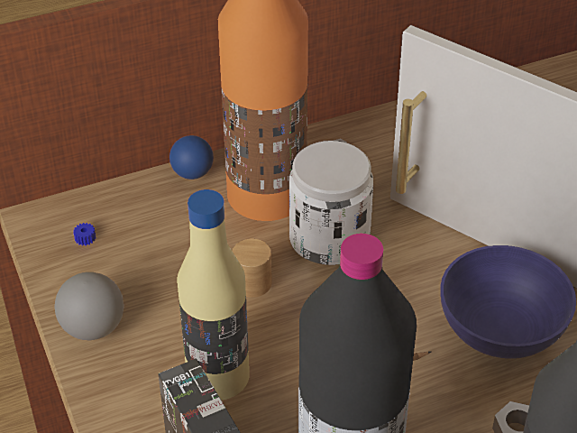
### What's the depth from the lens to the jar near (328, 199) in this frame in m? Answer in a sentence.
It's 1.20 metres away.

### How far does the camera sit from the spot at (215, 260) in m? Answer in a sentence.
It's 1.03 metres away.

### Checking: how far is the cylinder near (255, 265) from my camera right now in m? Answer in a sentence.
The camera is 1.20 metres from the cylinder near (255, 265).

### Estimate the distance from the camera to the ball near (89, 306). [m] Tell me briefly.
Maybe 1.15 metres.

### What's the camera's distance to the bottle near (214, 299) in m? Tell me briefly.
Around 1.05 metres.

